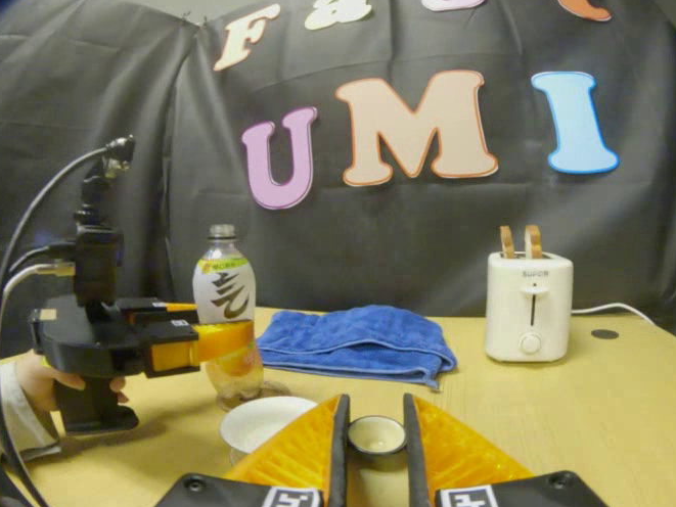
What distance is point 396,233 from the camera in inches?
30.64

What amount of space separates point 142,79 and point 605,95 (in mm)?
1606

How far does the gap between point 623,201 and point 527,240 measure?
285 millimetres

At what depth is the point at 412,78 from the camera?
2.383 ft

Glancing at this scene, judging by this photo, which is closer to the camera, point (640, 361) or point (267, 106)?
point (640, 361)

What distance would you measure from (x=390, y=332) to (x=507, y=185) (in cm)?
45.9

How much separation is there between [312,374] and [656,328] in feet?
2.16

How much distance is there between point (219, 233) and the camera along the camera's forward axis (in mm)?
315

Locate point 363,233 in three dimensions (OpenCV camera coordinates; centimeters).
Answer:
(6.4, -5.7, 81.9)

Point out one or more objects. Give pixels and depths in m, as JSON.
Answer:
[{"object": "blue cloth", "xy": [358, 341], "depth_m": 0.452}, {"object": "saucer", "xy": [261, 421], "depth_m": 0.223}, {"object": "white toaster", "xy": [530, 305], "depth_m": 0.377}, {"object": "small round lid knob", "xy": [375, 434], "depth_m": 0.115}]

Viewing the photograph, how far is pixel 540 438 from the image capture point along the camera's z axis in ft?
0.71

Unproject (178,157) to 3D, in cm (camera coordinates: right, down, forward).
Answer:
(-62.6, -41.7, 110.8)

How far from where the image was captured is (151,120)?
1085 mm

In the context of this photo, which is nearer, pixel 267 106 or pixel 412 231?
pixel 412 231

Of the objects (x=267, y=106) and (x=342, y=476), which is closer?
(x=342, y=476)

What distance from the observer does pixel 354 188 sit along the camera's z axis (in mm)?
821

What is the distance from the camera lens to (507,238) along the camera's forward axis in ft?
1.55

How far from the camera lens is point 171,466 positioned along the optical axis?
0.21 m
